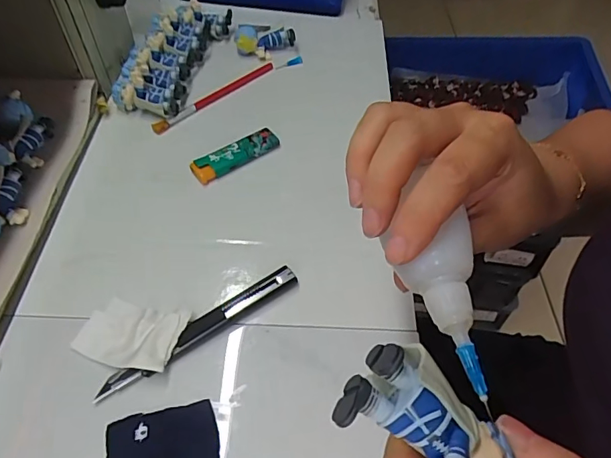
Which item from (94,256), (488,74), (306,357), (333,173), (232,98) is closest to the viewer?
(306,357)

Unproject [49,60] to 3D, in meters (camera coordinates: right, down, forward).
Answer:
(-0.224, -0.148, 0.423)

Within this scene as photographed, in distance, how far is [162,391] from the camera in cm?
29.5

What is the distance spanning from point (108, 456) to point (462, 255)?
0.746 feet

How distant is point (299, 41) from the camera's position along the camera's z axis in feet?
1.757

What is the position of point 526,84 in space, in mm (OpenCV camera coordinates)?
(525, -345, 1131)

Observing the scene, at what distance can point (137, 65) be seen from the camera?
0.446 meters

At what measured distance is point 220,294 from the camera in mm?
338

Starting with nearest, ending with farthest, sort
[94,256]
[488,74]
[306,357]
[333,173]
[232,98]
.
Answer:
1. [306,357]
2. [94,256]
3. [333,173]
4. [232,98]
5. [488,74]

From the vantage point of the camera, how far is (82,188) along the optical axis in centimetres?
37.8

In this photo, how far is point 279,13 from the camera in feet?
1.892

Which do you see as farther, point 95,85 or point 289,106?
point 289,106

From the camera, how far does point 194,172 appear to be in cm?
40.2

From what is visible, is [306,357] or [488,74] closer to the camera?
[306,357]

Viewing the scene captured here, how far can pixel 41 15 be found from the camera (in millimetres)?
393

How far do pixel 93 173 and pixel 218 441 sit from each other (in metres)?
0.235

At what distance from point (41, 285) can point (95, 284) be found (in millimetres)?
35

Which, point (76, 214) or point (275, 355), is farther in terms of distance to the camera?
point (76, 214)

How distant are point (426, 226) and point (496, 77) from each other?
1113 mm

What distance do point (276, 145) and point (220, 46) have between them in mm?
164

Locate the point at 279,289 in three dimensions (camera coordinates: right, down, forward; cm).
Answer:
(-1.8, 4.2, 33.3)

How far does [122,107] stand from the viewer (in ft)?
1.464

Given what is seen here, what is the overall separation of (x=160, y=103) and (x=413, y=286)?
0.336m
